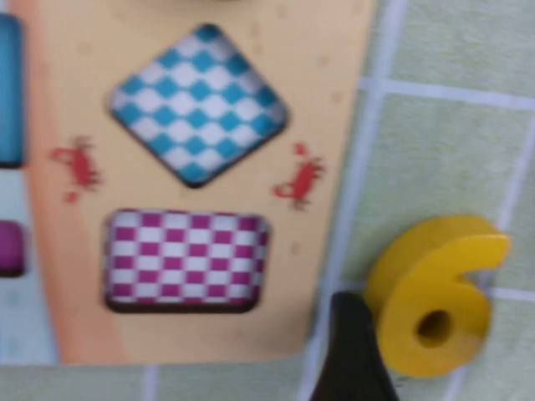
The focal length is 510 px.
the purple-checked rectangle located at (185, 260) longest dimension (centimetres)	3.5
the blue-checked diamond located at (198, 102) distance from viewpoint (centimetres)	10.0
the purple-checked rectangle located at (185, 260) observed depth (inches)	4.4
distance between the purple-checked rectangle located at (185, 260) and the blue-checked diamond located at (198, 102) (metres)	0.035
